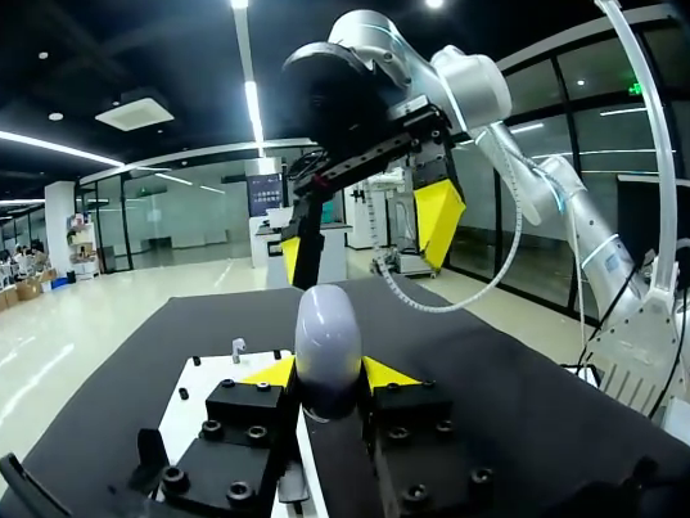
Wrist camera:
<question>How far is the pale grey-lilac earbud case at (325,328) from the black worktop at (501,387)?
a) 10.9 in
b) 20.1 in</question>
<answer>a</answer>
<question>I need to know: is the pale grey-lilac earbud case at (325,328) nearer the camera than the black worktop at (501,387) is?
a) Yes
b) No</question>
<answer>a</answer>
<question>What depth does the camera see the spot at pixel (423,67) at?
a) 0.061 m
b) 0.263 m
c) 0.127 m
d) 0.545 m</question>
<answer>b</answer>
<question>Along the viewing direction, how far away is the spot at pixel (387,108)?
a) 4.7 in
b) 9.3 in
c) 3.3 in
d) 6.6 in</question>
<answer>d</answer>
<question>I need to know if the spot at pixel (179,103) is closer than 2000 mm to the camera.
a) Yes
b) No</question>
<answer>b</answer>
